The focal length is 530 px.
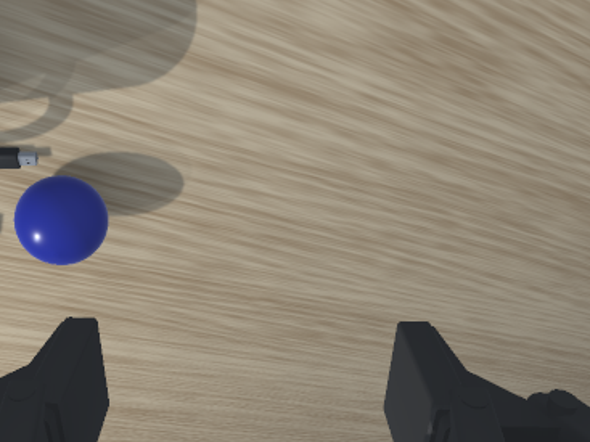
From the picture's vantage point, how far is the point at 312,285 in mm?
543

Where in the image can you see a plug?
[4, 158]

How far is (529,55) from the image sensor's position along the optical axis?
1.250ft

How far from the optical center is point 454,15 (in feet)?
1.14

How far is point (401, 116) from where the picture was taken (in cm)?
40.1

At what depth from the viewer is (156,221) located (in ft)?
1.44

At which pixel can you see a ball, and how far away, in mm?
(61,221), 344 mm

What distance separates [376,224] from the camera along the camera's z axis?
487mm

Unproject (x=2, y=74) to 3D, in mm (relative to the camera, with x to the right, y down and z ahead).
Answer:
(-187, -93, 319)

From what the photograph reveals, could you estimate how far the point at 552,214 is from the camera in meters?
0.52

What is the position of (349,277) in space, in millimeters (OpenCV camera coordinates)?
(54, 58, 542)

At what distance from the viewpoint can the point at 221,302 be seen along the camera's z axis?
542 millimetres
